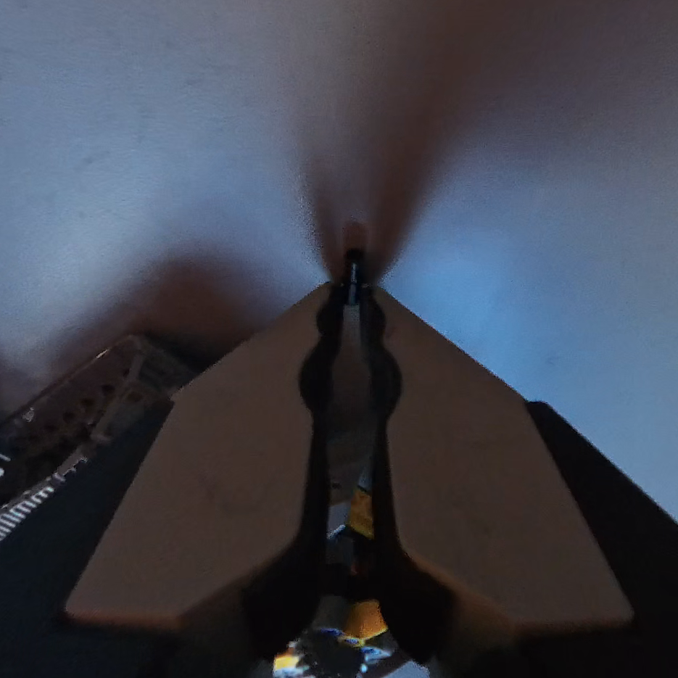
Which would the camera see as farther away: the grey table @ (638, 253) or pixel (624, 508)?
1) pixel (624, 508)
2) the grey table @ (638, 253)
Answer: 2
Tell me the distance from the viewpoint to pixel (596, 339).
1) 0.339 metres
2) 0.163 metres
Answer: 2
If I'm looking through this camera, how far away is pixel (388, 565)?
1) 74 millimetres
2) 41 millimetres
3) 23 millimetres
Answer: 1
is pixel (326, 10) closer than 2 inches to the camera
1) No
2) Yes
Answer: 1
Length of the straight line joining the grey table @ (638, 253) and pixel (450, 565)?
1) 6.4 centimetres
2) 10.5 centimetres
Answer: 2
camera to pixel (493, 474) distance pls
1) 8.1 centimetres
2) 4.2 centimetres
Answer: 1
